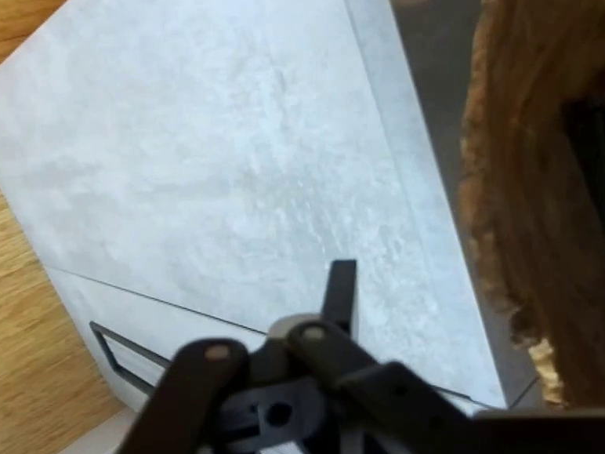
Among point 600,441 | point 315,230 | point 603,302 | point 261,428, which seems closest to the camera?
point 600,441

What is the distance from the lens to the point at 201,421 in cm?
9.6

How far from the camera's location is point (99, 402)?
0.852 m

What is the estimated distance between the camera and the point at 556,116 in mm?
195

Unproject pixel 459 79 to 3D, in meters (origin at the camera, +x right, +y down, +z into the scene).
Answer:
(0.054, -0.051, 0.192)

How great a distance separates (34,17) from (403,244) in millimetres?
775

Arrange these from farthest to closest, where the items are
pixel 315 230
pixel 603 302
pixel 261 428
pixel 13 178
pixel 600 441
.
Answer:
pixel 13 178 → pixel 315 230 → pixel 603 302 → pixel 261 428 → pixel 600 441

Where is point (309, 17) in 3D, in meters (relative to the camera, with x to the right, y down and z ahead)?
(0.003, -0.074, 0.204)

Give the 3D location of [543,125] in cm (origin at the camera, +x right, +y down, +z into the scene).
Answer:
(8.5, -3.6, 19.3)

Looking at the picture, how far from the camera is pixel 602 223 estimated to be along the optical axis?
0.631 ft

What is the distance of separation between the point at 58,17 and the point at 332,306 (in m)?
0.337

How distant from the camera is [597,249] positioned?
0.625 feet

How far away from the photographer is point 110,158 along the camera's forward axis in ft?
1.410

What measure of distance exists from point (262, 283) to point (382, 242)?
0.116 metres

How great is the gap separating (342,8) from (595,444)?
153 millimetres

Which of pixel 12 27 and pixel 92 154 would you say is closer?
pixel 92 154

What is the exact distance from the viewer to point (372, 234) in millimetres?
227

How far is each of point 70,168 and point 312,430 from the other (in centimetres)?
44.9

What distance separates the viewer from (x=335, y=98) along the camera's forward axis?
0.211 m

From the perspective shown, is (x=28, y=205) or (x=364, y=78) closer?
(x=364, y=78)

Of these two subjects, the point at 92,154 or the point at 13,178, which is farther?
the point at 13,178

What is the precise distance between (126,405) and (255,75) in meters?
0.738

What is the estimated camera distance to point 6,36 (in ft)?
2.633
